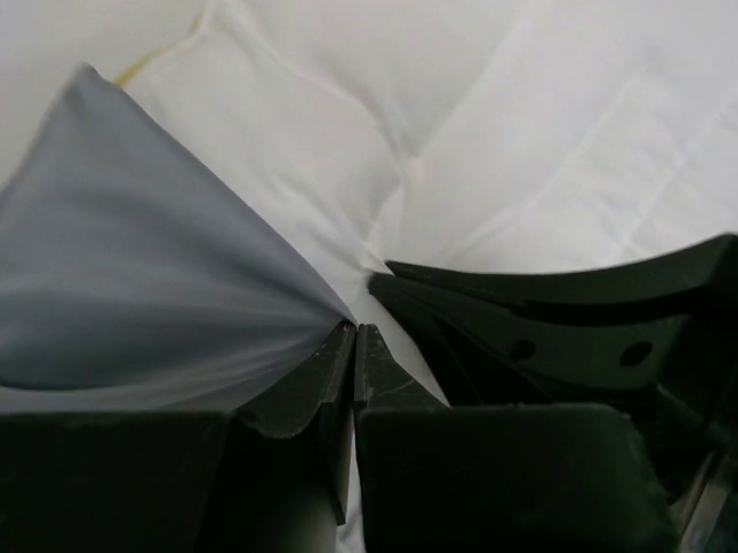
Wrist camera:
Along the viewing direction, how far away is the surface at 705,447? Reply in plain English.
The estimated depth of the surface at 705,447 from the camera is 81 mm.
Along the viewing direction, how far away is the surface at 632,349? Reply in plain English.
The estimated depth of the surface at 632,349 from the camera is 96 mm.
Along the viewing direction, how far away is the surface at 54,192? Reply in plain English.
The estimated depth of the surface at 54,192 from the camera is 183 mm.
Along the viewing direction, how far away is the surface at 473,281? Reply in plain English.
The estimated depth of the surface at 473,281 from the camera is 151 mm.
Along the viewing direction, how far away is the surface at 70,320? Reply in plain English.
The estimated depth of the surface at 70,320 from the camera is 173 mm.
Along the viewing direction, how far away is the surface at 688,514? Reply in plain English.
The estimated depth of the surface at 688,514 from the camera is 81 mm.
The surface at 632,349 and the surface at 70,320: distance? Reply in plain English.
The 3D distance between the surface at 632,349 and the surface at 70,320 comes to 189 mm.
